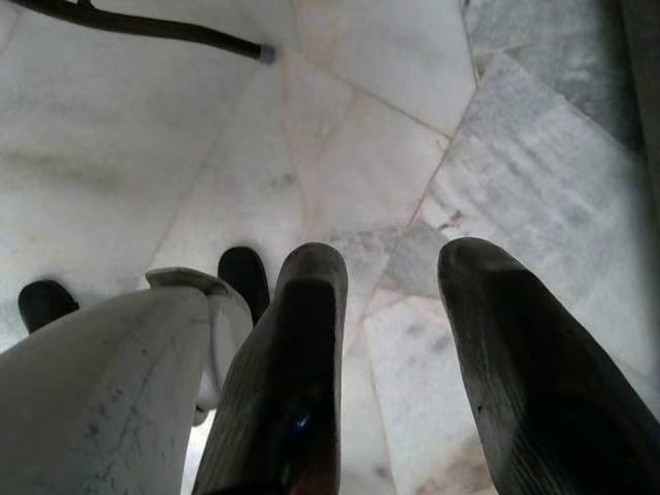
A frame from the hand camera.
Can you tell how far pixel (565, 177) is from the camera? (Unit: inches) A rough figure will do. Tell me briefly.
=> Looks like 26 in.
How far does pixel (374, 250) lie from the point of view of this shot? (Unit: inches) A rough figure will do. Tell me briefly.
=> About 25 in.
Can you tell how far pixel (543, 205) is from the camera? (Unit: inches) A rough figure will do. Tell me briefly.
=> Close to 26 in.
How far from the camera would you say pixel (87, 255) is? (Unit: inches) A rough figure will do. Tell me briefly.
=> Estimated at 24 in.
